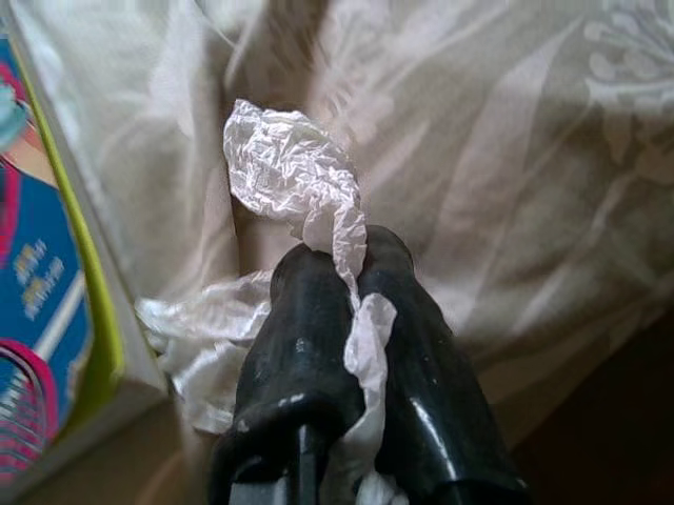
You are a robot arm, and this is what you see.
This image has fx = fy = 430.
Question: What is the depth value of the crumpled white wrapper at column 300, row 178 in cm?
Answer: 9.9 cm.

Question: Depth of the spot at column 72, row 78 from the viewer in cm?
Answer: 14.9 cm.

Question: Work out how far the spot at column 666, row 177 is from the camera's viewpoint. Answer in cm.
Answer: 11.7 cm.

Question: Would you say the spot at column 24, row 38 or the spot at column 46, row 258 is farther from the camera?
Answer: The spot at column 24, row 38.

Question: What is the distance between the camera and the spot at column 96, row 64 in cm?
Answer: 15.2 cm.

Question: Check: the spot at column 626, row 234 nearer than 9 cm to camera?
Answer: No.

Question: How far is the spot at column 55, row 343 from me, looking through this camera in cm?
Answer: 9.8 cm.

